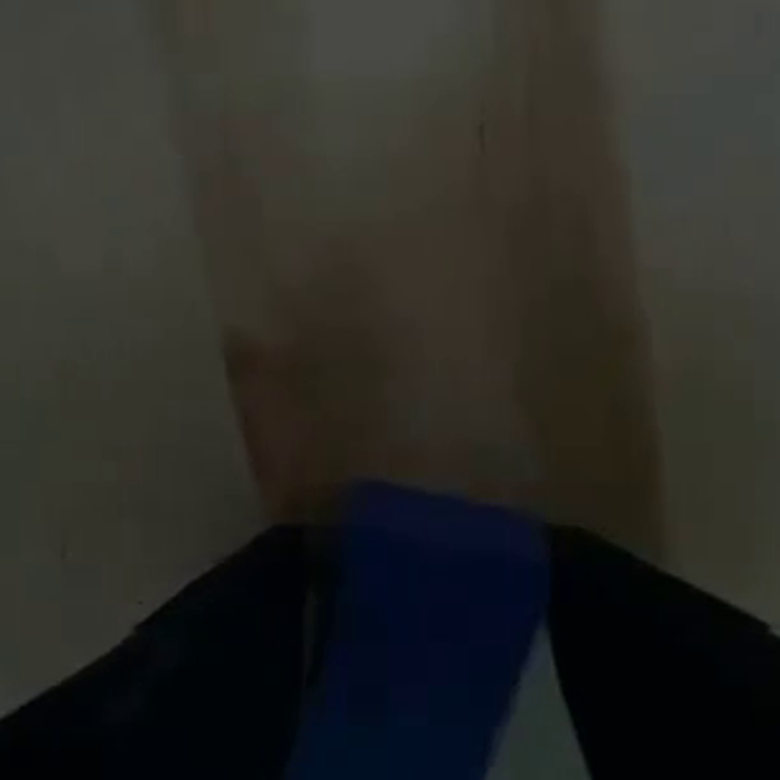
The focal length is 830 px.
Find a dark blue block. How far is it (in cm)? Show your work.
Position in the image: (409, 653)
Endpoints: (315, 672), (507, 713)
Span in the image = √((507 - 315)² + (713 - 672)²) = 196 px
Real span ≈ 2.4 cm
Distance = focal length · real span / span in the image = 830 · 2.4 / 196 = 10.2 cm
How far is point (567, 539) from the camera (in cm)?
10.0
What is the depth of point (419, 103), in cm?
9.0
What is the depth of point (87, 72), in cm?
9.0
